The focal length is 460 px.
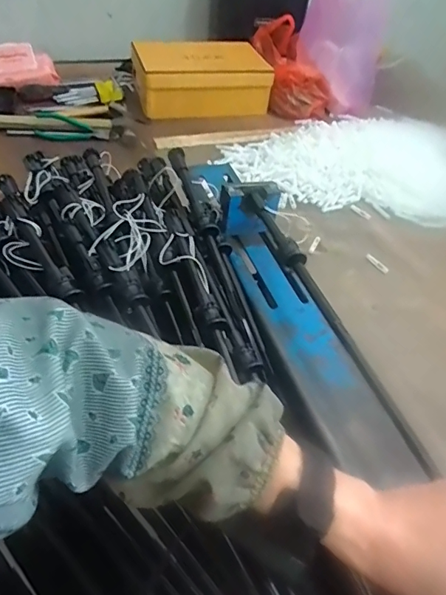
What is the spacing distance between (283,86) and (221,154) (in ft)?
0.833

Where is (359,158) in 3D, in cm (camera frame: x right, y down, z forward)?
(26.5, -27.1, 89.7)

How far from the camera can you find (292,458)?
0.279 meters

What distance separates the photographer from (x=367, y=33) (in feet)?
3.361

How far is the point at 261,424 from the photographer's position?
27.1 cm

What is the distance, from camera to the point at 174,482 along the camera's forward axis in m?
0.259

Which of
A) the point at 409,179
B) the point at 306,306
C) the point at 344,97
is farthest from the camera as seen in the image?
the point at 344,97

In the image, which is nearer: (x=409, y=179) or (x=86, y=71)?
(x=409, y=179)

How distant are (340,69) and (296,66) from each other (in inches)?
5.08

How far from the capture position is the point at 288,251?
56.9 cm

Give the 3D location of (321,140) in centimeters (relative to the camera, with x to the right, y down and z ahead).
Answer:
(19.2, -30.6, 89.9)

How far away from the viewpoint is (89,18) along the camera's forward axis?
4.413 feet

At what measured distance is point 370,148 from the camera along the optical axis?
0.922 metres

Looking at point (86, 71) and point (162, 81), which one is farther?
point (86, 71)

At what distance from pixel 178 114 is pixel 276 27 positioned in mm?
280

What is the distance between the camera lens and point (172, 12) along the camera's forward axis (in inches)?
53.97

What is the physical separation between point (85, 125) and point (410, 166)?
25.13 inches

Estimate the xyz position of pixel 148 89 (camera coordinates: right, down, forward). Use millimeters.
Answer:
(-159, -441, 978)

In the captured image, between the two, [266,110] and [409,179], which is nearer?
[409,179]

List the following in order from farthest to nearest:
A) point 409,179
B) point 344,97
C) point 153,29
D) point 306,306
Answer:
point 153,29
point 344,97
point 409,179
point 306,306

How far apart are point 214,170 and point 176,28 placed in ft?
3.048

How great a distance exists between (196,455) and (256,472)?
0.124ft

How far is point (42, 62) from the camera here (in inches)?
39.15
